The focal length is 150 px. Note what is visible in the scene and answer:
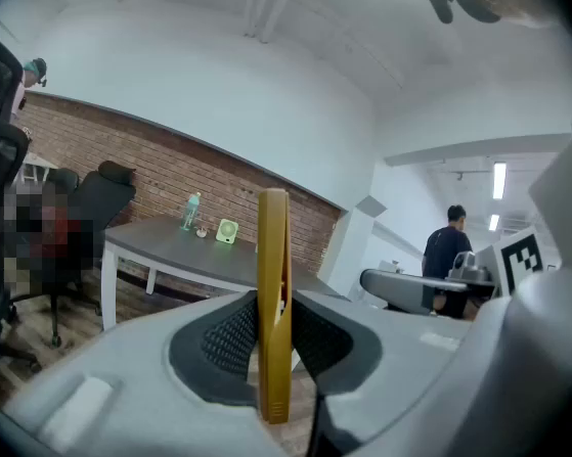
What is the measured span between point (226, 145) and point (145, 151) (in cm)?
73.0

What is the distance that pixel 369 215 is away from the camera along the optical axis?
1.783 m

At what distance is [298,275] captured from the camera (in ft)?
3.257

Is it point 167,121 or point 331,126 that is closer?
point 167,121

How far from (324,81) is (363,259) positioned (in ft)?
7.897

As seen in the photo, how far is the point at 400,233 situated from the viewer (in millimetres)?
2223

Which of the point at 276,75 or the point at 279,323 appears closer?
the point at 279,323

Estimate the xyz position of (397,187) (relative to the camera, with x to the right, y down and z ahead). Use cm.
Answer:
(174.1, -60.6, 206.9)

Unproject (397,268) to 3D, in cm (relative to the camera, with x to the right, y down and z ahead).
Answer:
(153.3, 56.9, 186.9)

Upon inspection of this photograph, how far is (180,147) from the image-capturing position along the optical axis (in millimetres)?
1044

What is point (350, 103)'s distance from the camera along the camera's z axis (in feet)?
5.024

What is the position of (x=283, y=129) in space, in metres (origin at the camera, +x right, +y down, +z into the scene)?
(-0.011, -0.914, 1.255)

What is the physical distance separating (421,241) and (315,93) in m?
3.310

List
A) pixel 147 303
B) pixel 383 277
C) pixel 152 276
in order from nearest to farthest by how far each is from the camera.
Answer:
pixel 383 277 → pixel 147 303 → pixel 152 276

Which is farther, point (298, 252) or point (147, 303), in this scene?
point (298, 252)

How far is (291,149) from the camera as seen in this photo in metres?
1.316

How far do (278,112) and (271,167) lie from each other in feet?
1.786

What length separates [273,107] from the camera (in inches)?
46.35

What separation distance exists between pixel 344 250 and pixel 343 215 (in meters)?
0.420

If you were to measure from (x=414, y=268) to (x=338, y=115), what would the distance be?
3674 mm

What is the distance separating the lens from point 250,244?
132.0 cm

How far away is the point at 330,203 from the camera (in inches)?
68.94

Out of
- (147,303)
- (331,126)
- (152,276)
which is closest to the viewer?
(147,303)
